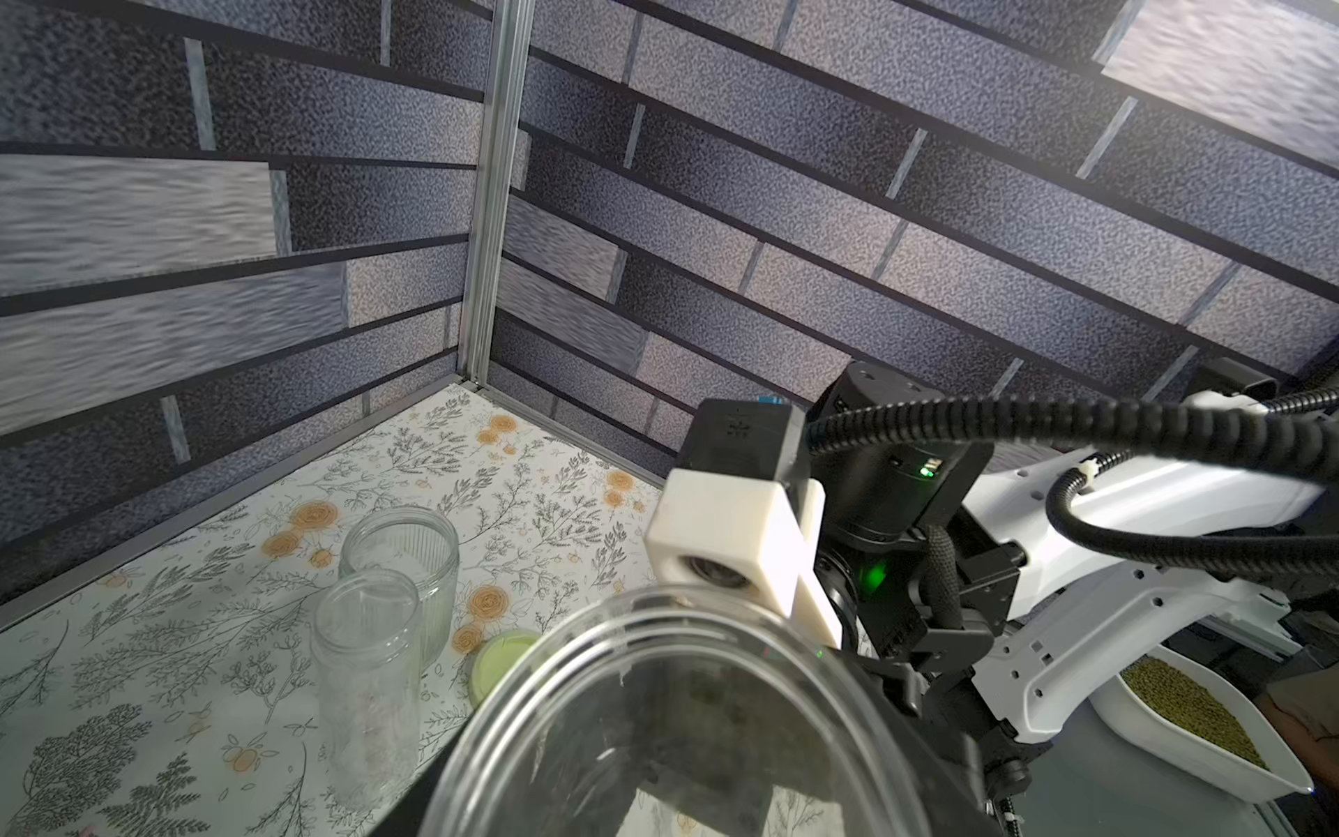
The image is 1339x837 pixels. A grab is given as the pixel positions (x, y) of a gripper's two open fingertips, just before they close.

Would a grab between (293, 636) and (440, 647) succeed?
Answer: Yes

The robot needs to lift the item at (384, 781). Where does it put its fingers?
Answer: [[287, 659], [439, 628]]

